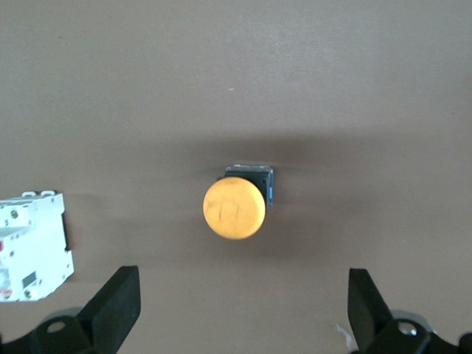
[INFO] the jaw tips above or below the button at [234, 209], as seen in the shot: below
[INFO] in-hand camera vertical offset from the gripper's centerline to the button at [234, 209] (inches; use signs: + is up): 0.6
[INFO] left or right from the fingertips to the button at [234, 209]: left
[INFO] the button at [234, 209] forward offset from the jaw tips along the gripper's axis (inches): 2.3
